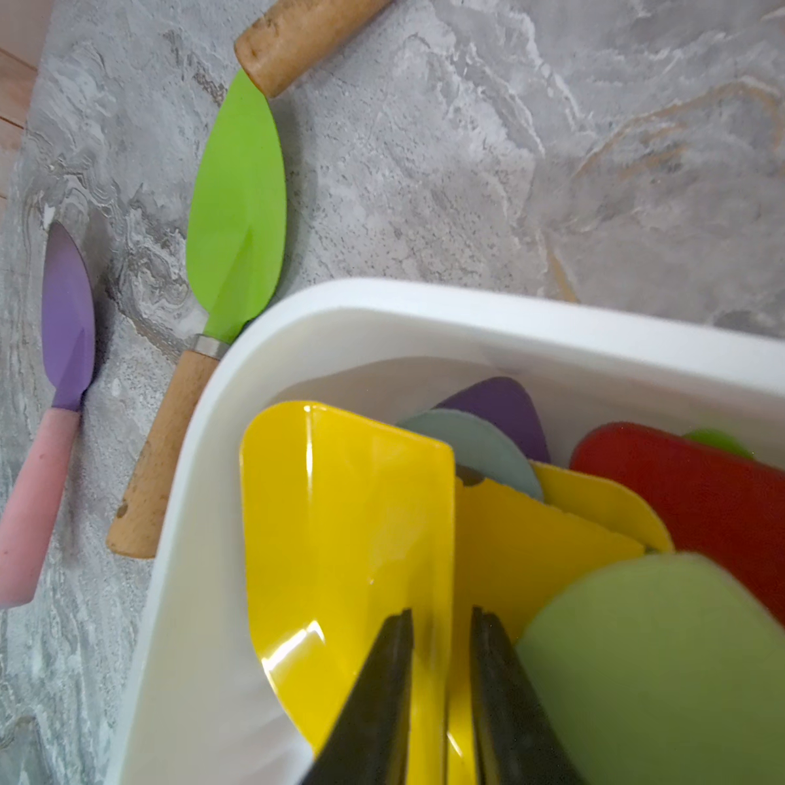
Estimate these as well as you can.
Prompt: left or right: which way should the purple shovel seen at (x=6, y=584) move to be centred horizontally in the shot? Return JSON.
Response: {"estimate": "right"}

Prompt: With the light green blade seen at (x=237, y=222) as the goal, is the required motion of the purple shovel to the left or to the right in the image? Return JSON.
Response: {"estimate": "right"}

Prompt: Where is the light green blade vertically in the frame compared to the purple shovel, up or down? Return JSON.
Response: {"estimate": "up"}

